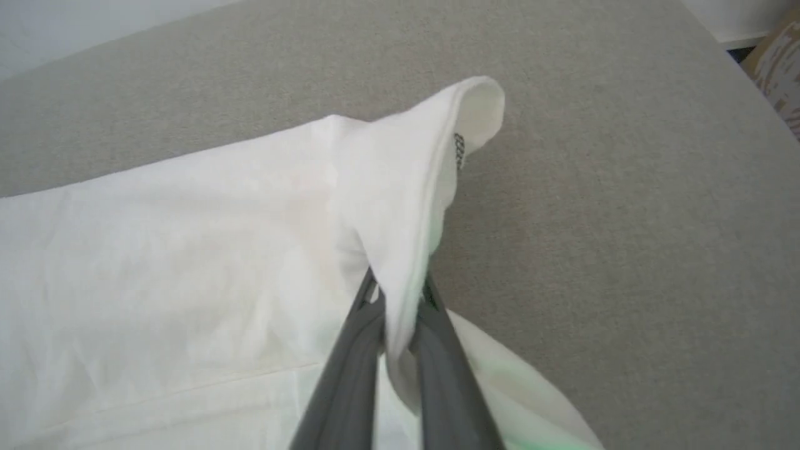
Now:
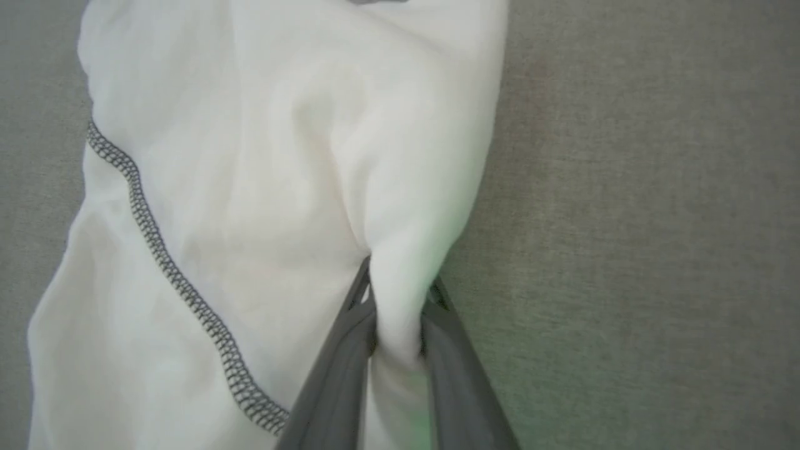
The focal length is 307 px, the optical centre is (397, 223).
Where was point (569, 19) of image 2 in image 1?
[294, 101]
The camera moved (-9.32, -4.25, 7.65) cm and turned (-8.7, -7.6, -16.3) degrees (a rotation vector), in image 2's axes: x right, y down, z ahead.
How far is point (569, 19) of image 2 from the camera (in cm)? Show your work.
Match in image 1: (294, 101)
Lens distortion: small
Corrected for the turn = (294, 101) rotated by (8.7, 7.6, 16.3) degrees = (377, 28)
Shift in x = 377 - 569 = -192 px
Pixels from centre = 377 - 397 = -20 px
Depth = (focal length * move right - pixels from centre * move ahead) / shift = (307 * (-9.32) - (-20) * 7.65) / (-192) = (-2861.24 - (-153)) / (-192) = -2708.24 / (-192) = 14.1 cm
